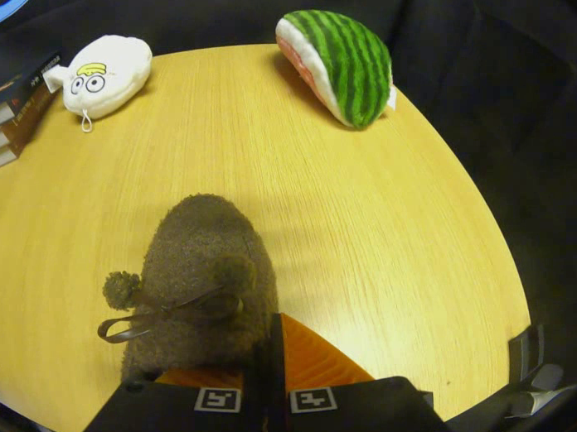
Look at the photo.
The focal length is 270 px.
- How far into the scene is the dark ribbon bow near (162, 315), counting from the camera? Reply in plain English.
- Maybe 11.1 centimetres.
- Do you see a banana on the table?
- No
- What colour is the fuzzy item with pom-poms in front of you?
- Brown
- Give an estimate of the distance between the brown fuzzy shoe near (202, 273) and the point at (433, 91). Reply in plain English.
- Looks like 91.9 centimetres.
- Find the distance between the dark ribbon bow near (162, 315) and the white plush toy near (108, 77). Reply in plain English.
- It's about 39.8 centimetres.
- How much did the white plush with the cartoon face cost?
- I can't tell from the photo
